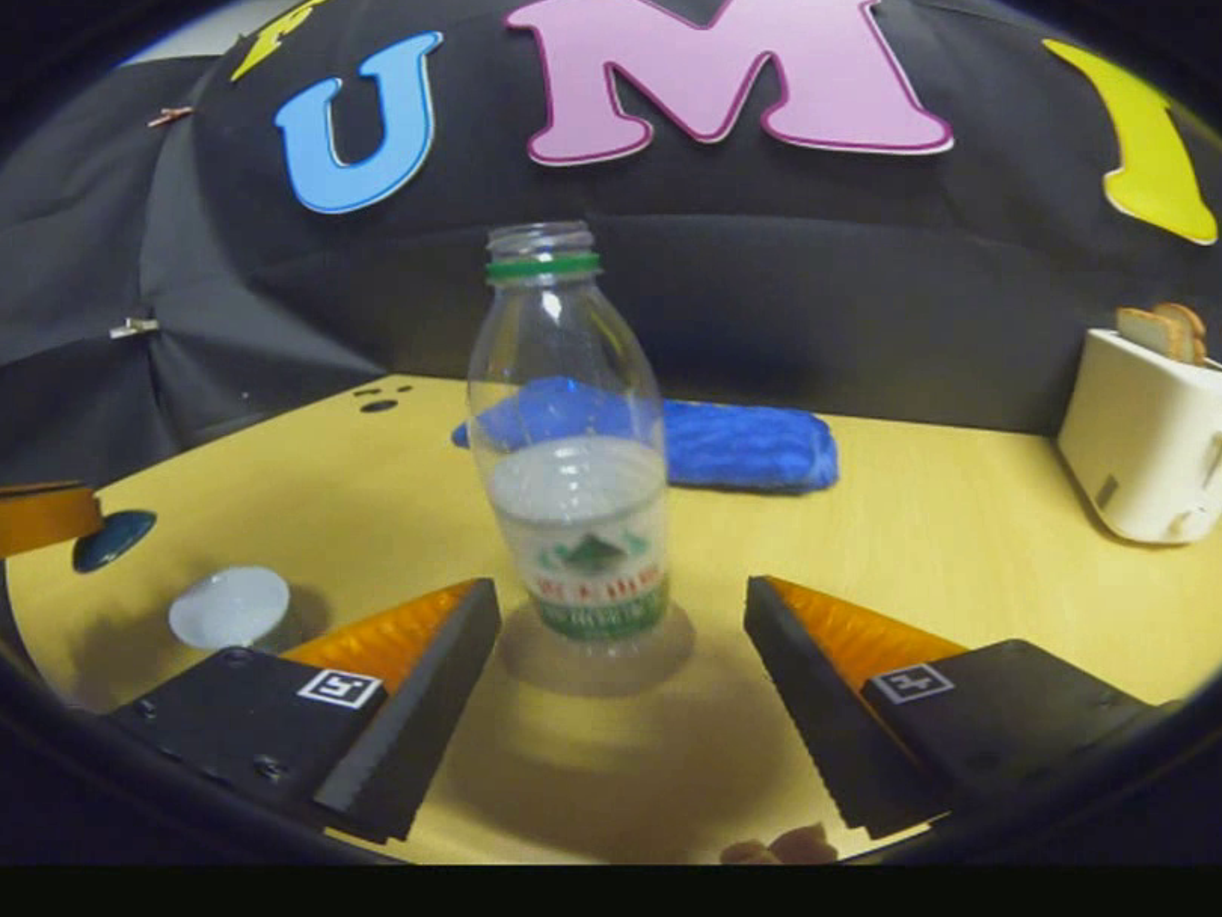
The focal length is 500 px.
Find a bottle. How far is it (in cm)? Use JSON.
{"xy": [564, 398], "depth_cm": 15.1}
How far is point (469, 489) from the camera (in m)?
0.369
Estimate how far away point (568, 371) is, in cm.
14.9
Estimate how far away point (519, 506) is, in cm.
16.0
